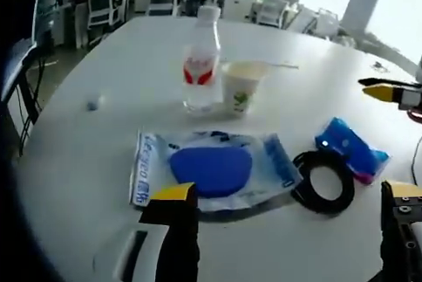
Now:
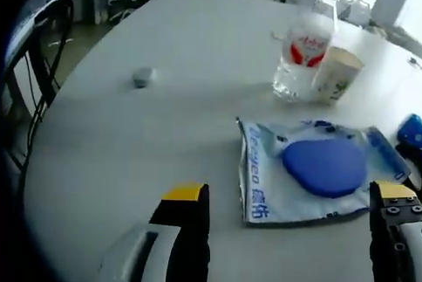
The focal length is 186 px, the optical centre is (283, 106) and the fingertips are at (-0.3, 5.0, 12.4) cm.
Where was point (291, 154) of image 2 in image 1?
[176, 159]
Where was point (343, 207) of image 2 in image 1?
[210, 206]
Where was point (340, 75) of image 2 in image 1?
[236, 88]
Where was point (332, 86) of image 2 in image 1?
[232, 99]
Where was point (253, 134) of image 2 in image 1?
[149, 142]
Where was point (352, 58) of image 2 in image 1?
[260, 71]
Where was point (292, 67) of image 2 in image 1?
[187, 86]
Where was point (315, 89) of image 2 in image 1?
[223, 102]
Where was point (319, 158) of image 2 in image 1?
[202, 163]
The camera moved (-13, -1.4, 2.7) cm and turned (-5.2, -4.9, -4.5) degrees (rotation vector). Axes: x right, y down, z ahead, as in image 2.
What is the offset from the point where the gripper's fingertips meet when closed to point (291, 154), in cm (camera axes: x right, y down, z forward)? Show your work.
In image 1: (176, 159)
Lens distortion: too large to triangulate
Estimated depth ~ 19.1 cm
Right of the camera = (x - centre x) * depth / focal length = (291 - 283) * 19.1 / 186 = 0.8 cm
Down from the camera = (y - centre y) * depth / focal length = (154 - 106) * 19.1 / 186 = 4.9 cm
From the fingertips = (right, down, depth) - fingertips = (0.8, 4.9, 19.1) - (-0.3, 5.0, 12.4) = (1.1, -0.1, 6.7) cm
Would closing now pinch that exact spot? no
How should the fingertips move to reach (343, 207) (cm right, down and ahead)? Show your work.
In image 1: (210, 206)
Lens distortion: too large to triangulate
Estimated depth ~ 15.5 cm
Right of the camera ~ 5.8 cm
Down from the camera ~ 9.8 cm
From the fingertips = (right, down, depth) - fingertips = (5.8, 9.8, 15.5) - (-0.3, 5.0, 12.4) = (6.1, 4.8, 3.1) cm
Would closing now pinch that exact spot? no
